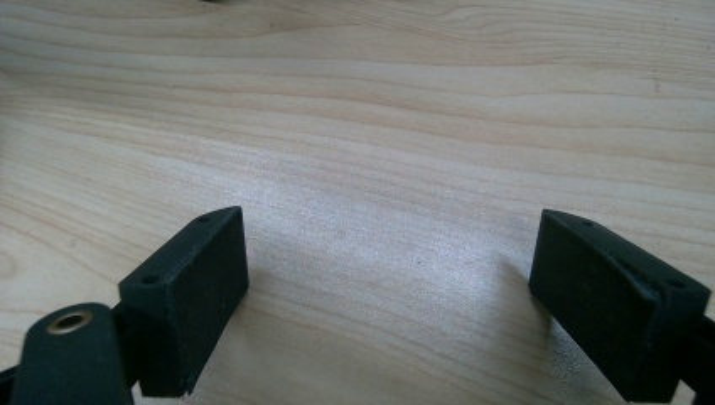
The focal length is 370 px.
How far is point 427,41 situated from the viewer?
0.653 feet

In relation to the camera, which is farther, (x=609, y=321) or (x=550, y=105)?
(x=550, y=105)

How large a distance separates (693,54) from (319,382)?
23.6cm

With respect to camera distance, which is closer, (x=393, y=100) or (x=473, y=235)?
(x=473, y=235)

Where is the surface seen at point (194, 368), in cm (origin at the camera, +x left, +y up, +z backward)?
(3.2, -3.3, -7.3)

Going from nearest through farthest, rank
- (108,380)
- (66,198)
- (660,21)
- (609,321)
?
(108,380)
(609,321)
(66,198)
(660,21)

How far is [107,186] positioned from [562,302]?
6.95 inches

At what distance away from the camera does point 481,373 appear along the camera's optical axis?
0.380 feet

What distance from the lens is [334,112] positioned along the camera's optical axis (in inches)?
6.89

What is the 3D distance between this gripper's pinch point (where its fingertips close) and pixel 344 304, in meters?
0.036

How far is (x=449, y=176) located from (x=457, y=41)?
8.9cm

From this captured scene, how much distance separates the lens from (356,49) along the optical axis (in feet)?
0.650

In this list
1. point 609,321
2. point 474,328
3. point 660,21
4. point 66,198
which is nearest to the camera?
point 609,321

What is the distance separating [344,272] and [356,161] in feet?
0.166

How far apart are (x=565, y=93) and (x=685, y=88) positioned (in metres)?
0.057

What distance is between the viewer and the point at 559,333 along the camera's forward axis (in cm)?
12.1

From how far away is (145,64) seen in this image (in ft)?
0.656

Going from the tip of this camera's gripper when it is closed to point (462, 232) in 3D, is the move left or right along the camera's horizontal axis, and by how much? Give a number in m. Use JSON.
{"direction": "right", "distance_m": 0.032}

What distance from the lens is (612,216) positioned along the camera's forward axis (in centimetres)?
14.2

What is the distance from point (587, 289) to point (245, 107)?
160 mm

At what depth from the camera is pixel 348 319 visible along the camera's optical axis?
0.412ft

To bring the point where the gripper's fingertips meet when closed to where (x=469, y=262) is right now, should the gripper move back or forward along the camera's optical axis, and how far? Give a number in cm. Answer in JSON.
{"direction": "forward", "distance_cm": 2.3}

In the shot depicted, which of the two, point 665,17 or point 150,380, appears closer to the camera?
point 150,380

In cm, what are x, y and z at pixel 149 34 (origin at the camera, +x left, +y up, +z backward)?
(12.2, 9.8, -21.4)

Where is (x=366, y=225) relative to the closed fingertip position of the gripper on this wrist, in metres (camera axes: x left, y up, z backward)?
(0.005, -0.002, -0.032)

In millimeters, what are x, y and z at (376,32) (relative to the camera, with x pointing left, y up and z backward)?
(-11, 95, -205)

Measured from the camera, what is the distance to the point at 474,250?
137mm
